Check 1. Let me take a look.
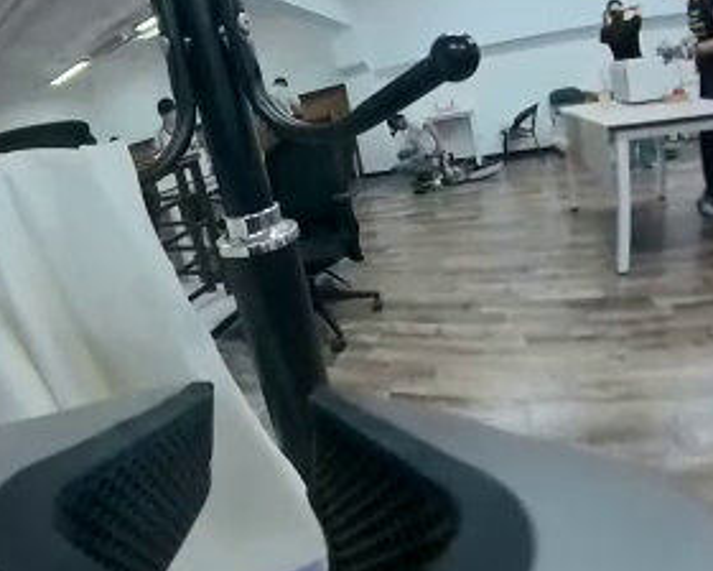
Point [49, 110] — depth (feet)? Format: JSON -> {"estimate_ft": 12.6}
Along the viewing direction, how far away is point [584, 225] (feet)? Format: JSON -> {"estimate_ft": 8.3}
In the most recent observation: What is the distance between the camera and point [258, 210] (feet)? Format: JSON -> {"estimate_ft": 0.7}
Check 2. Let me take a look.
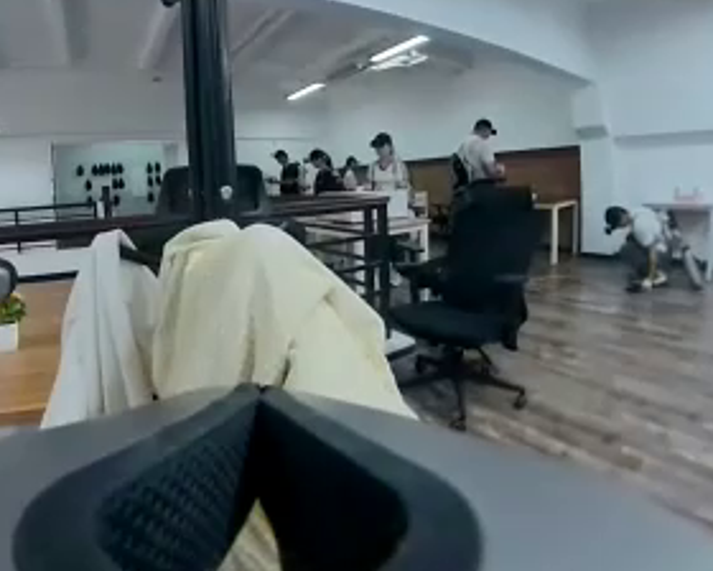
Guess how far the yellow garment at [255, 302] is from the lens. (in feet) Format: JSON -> {"estimate_ft": 0.8}
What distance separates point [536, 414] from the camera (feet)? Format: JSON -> {"estimate_ft": 6.0}
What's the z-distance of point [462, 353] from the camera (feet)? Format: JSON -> {"estimate_ft": 6.6}
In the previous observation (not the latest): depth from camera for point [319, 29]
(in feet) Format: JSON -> {"estimate_ft": 14.8}
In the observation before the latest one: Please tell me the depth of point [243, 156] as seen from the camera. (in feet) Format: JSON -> {"estimate_ft": 0.7}
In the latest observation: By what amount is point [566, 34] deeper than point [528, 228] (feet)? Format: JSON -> {"estimate_ft": 4.9}
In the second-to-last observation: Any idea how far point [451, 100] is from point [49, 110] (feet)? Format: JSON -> {"estimate_ft": 18.0}
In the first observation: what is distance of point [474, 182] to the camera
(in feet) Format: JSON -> {"estimate_ft": 13.6}
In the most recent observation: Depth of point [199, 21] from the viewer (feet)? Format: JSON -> {"estimate_ft": 0.9}
